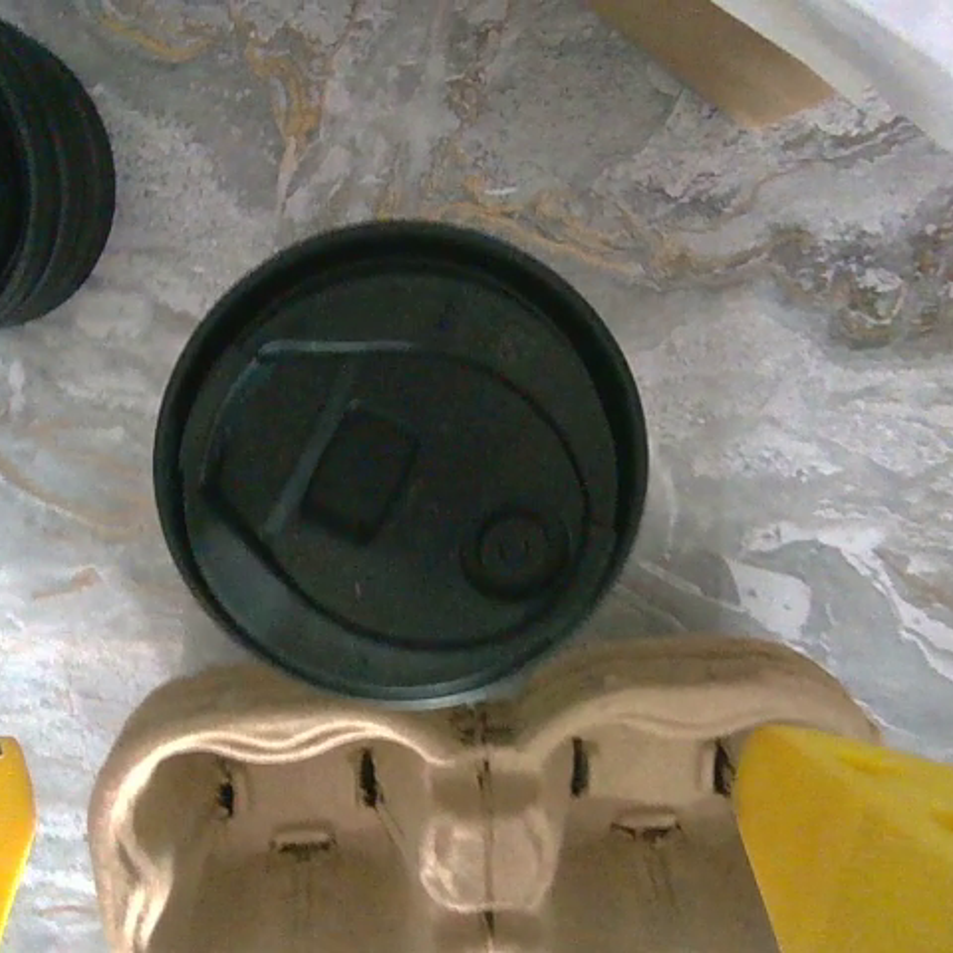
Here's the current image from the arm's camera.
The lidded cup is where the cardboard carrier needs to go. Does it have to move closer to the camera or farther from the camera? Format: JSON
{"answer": "closer"}
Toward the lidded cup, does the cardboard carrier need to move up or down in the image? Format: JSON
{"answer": "up"}
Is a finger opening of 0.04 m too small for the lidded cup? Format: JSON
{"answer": true}
